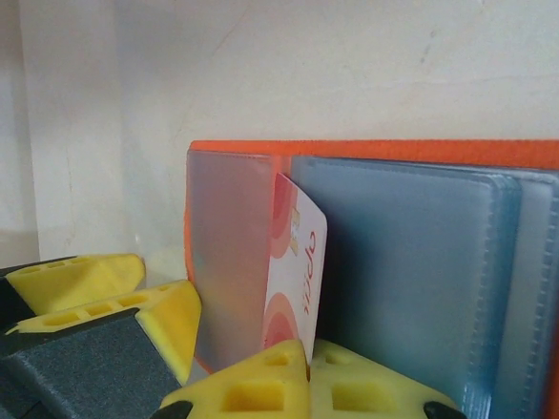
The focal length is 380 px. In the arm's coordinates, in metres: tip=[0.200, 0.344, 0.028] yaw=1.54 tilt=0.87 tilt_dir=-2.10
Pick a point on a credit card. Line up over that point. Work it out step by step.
Credit card: at (298, 256)
Spot straight below the gripper: (353, 342)
Offset right in the image: about -0.003 m
Offset up in the image: about 0.026 m
Image right, in the arm's axes = (cos(yaw), sin(yaw)) = (cos(1.54), sin(1.54)) = (0.031, 1.000)
Image up, in the arm's axes = (-sin(yaw), cos(yaw)) = (-1.000, 0.031)
Move = offset right * image right + offset up * image up = -0.003 * (0.031, 1.000) + 0.026 * (-1.000, 0.031) = (-0.026, -0.002) m
New position = tip + move = (0.200, 0.344) + (-0.026, -0.002) = (0.174, 0.342) m
Length of the move = sqrt((-0.026)^2 + (-0.002)^2) = 0.026 m
Lined up already (within 0.02 m)? 0.026 >= 0.02, so no
